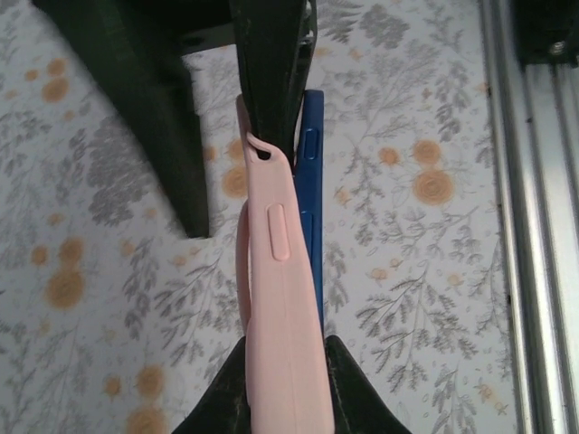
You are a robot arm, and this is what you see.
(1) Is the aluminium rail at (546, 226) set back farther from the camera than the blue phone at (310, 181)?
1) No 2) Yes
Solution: 2
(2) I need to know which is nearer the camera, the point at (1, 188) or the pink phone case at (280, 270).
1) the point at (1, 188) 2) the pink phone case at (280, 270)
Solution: 2
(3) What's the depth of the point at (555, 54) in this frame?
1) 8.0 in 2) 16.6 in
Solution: 2
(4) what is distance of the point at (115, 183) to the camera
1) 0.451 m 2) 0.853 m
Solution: 1
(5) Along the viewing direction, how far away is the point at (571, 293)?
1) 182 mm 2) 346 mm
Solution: 2
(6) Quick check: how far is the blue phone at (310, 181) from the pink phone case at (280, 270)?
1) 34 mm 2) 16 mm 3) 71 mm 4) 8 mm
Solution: 1
